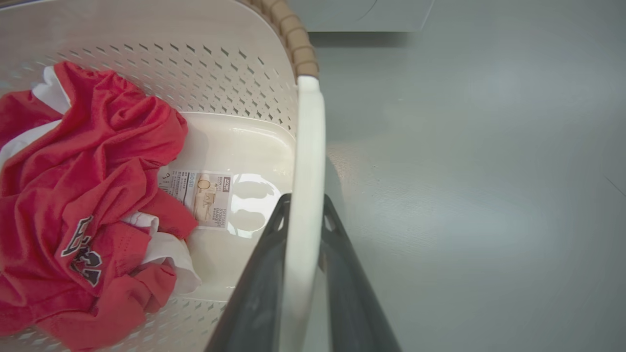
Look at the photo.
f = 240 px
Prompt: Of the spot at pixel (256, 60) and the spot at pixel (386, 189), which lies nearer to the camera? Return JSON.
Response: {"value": "spot at pixel (256, 60)"}

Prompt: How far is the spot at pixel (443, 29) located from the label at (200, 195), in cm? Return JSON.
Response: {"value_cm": 27.9}

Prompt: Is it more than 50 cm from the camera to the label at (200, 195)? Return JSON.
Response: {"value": false}

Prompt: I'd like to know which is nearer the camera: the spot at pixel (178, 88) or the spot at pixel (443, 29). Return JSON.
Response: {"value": "spot at pixel (178, 88)"}

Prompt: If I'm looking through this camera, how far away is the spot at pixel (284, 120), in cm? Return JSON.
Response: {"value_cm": 20.9}

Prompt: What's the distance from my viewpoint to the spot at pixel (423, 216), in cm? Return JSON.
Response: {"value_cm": 21.7}

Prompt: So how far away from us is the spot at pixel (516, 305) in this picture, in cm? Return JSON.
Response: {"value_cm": 19.9}

